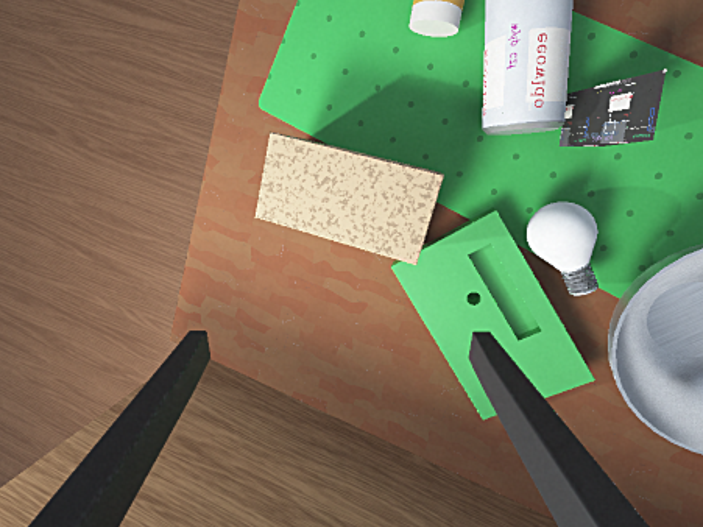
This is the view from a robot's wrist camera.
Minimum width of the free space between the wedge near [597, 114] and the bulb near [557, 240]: 0.051 meters
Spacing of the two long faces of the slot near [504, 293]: 0.025 meters
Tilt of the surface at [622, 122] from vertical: 23°
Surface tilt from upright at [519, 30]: 71°
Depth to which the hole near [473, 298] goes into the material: 0.019 meters
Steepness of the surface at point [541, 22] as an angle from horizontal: 9°
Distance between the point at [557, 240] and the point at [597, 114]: 0.110 meters
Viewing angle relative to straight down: 19°
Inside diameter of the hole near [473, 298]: 0.014 meters
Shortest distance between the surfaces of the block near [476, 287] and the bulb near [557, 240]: 0.010 meters
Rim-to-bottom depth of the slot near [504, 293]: 0.011 meters
